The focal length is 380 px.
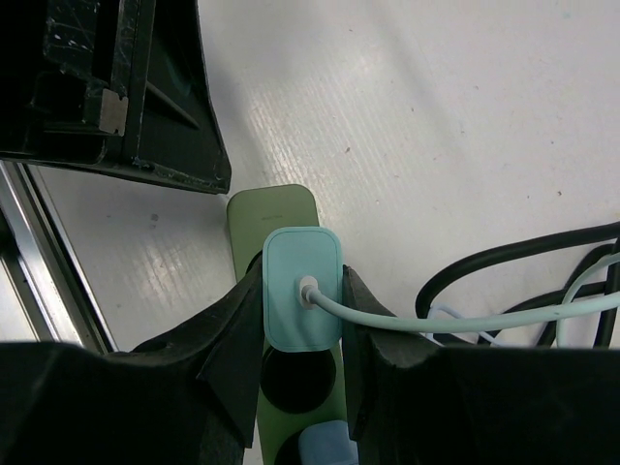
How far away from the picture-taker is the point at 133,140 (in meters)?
0.10

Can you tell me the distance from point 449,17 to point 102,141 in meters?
0.25

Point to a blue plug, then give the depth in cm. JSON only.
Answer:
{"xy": [325, 448], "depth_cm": 15.1}

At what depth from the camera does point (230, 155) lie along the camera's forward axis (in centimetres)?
22.3

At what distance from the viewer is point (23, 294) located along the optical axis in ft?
0.64

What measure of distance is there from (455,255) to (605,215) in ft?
0.37

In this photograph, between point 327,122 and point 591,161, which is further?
point 591,161

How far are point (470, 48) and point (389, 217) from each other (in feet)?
0.43

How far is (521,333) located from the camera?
23.1 centimetres

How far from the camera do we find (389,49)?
0.809 feet

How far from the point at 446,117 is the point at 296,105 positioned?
9.6cm

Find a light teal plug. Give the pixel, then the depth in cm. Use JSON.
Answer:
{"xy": [301, 300], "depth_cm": 13.1}

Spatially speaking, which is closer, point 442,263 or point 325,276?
point 325,276

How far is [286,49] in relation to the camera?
23.7 cm

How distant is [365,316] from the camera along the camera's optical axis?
94mm

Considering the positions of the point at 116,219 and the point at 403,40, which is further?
the point at 403,40

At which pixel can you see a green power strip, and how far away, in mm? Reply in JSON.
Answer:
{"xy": [271, 208], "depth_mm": 192}

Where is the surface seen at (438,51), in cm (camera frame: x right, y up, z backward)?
(8.0, 11.9, -25.1)

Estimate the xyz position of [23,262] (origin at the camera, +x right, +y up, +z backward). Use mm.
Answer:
(-155, -17, -199)

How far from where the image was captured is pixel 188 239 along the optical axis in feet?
0.70
